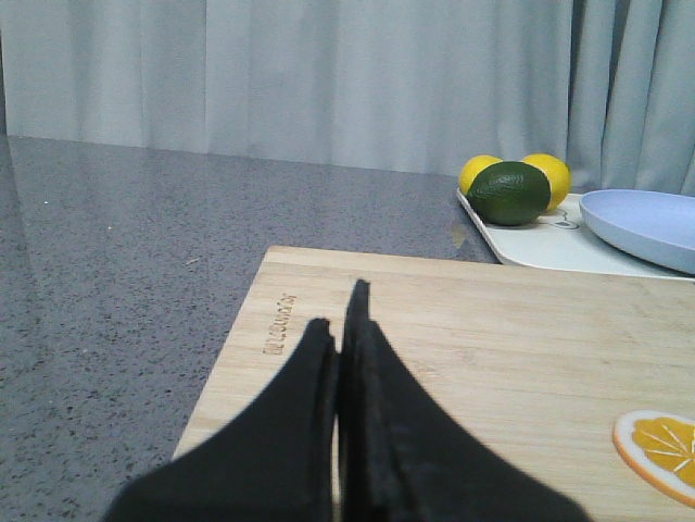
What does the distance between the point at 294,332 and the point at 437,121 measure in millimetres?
537

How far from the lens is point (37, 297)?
339 mm

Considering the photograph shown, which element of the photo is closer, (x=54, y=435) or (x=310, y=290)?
(x=54, y=435)

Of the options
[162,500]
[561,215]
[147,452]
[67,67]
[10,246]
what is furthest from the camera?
[67,67]

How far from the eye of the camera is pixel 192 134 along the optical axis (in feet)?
2.506

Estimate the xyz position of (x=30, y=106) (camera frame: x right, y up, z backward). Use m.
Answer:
(-0.442, 0.182, -0.748)

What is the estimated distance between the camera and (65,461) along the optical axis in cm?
21.4

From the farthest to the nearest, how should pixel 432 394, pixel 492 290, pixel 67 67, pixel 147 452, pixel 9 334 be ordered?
1. pixel 67 67
2. pixel 492 290
3. pixel 9 334
4. pixel 432 394
5. pixel 147 452

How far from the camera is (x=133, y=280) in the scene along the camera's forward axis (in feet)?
1.222

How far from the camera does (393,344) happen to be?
0.948 ft

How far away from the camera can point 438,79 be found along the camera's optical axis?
736 mm

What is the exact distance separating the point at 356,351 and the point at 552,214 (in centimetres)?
56.4

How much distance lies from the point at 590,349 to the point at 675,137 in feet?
1.986

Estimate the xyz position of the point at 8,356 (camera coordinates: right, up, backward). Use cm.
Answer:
(-17.6, -6.2, -27.8)

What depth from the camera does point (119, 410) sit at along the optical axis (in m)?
0.246

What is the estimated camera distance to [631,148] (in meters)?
0.770

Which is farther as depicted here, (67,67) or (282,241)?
(67,67)

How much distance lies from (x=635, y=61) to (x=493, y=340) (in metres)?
0.606

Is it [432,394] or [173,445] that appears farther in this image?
[432,394]

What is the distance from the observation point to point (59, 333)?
302 millimetres

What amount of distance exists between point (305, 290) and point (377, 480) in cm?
27.3

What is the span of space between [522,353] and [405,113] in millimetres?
520

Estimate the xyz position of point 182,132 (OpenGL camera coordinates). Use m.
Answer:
(-0.236, 0.149, -0.763)
